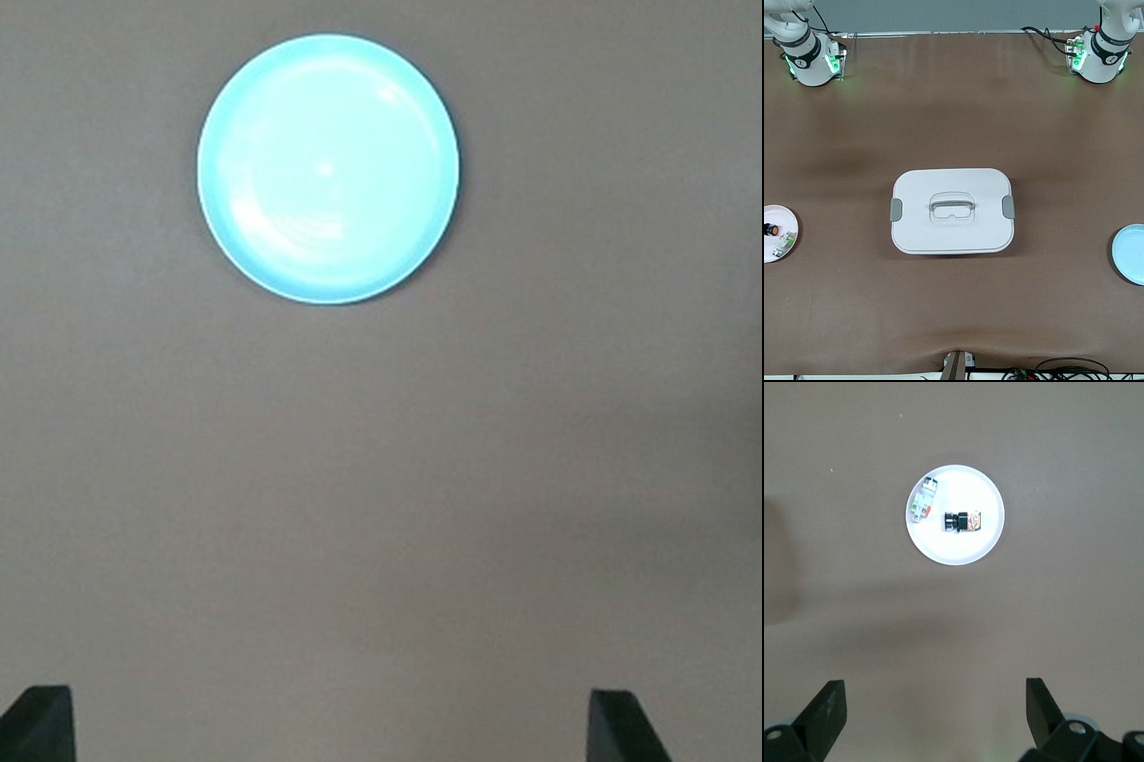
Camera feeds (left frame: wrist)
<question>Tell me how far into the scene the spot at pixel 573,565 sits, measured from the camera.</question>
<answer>Somewhere near 651 mm.</answer>
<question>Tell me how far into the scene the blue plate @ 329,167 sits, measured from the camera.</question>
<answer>Somewhere near 629 mm.</answer>
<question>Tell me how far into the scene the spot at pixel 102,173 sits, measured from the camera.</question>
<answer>Somewhere near 646 mm.</answer>
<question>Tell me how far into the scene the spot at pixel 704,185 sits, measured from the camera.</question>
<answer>Somewhere near 618 mm.</answer>
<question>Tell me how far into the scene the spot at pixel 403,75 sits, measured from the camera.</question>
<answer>Somewhere near 611 mm.</answer>
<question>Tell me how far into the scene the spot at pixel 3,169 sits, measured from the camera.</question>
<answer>Somewhere near 651 mm.</answer>
